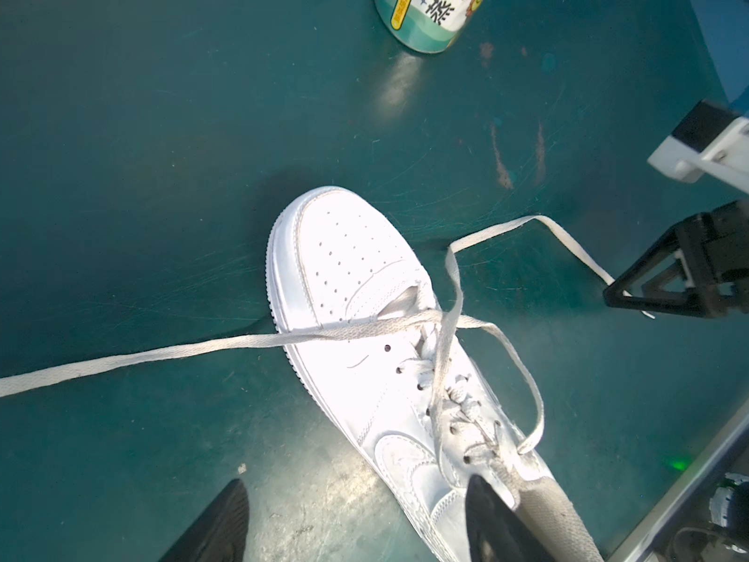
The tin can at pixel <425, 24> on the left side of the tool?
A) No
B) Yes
A)
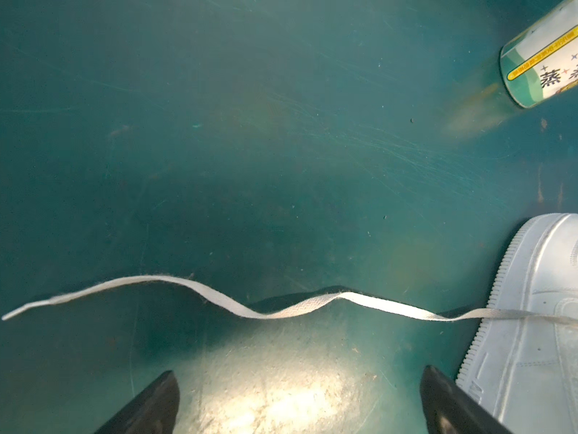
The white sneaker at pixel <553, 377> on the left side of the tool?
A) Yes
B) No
B)
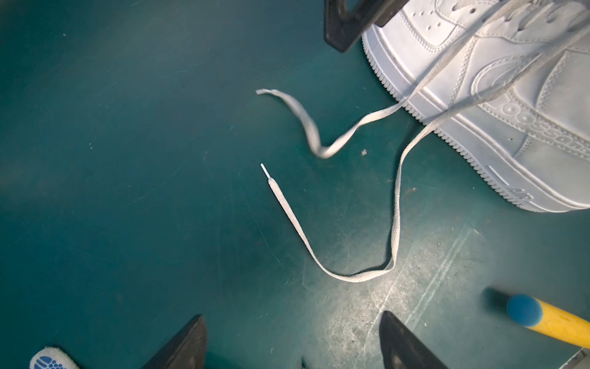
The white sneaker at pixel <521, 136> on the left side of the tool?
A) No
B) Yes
A)
